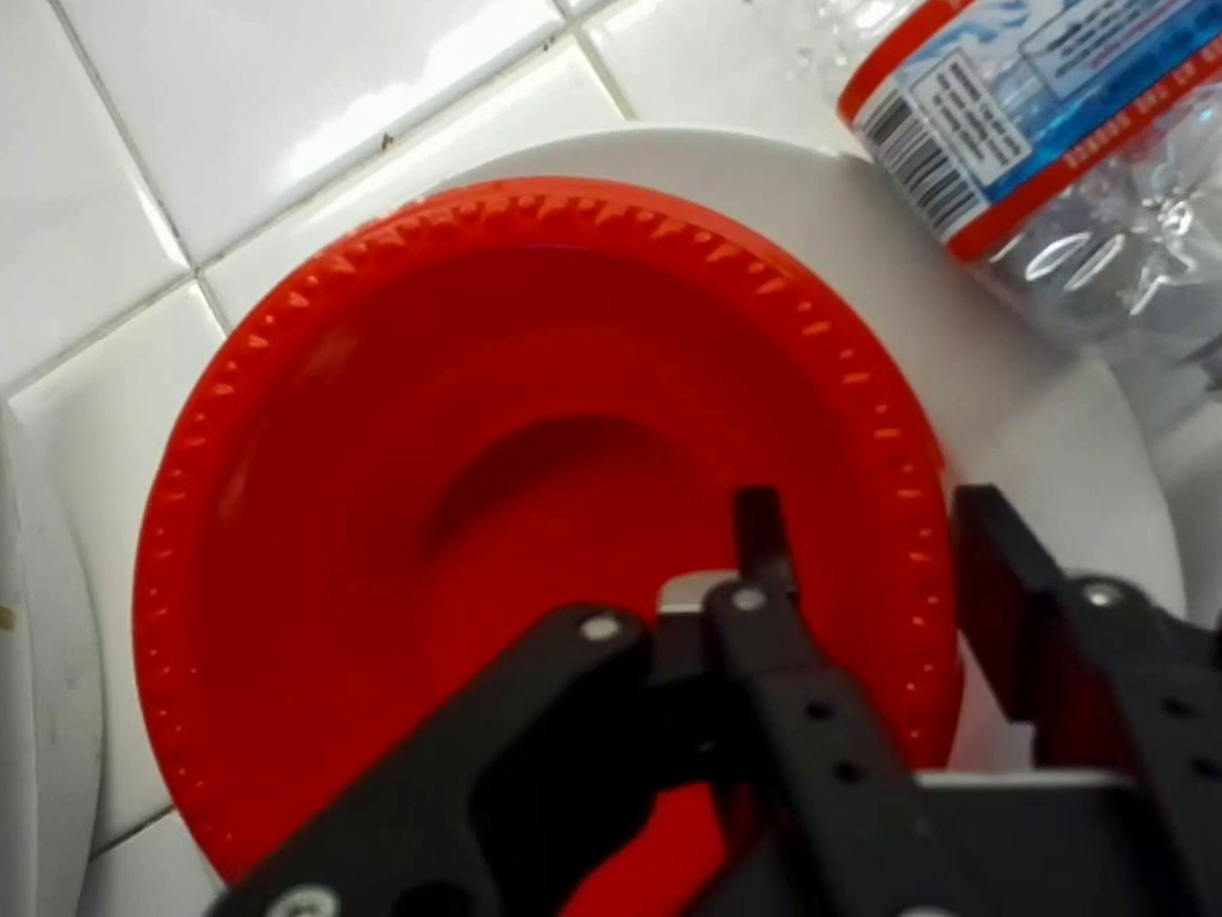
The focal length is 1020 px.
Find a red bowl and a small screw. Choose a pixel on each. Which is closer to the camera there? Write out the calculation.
Red bowl: pixel (547, 360), depth ≈ 20.7 cm
Small screw: pixel (602, 627), depth ≈ 11.9 cm
Depths: 11.9 < 20.7
Answer: small screw
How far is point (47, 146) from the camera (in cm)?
26.4
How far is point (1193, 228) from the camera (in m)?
0.18
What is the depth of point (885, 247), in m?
0.21
